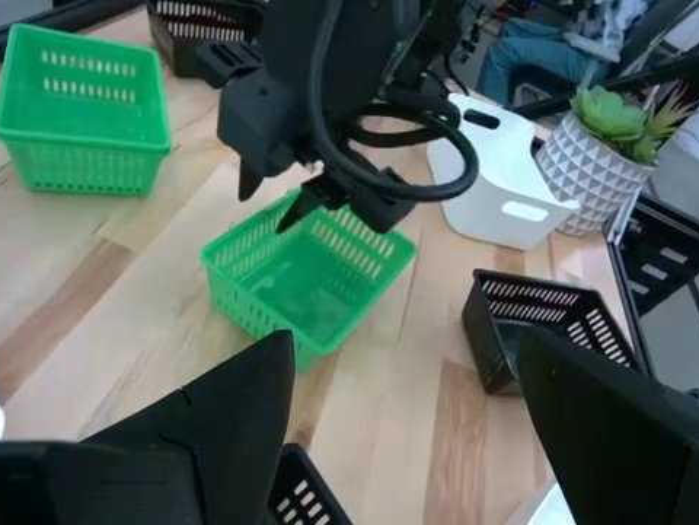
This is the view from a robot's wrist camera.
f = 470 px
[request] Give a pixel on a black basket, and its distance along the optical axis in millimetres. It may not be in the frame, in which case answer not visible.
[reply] column 306, row 489, 260mm
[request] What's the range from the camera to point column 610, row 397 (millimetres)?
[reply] 69mm
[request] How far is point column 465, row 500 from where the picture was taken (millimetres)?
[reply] 332mm
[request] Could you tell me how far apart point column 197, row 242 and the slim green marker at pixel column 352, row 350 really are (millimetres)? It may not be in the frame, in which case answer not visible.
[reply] not visible
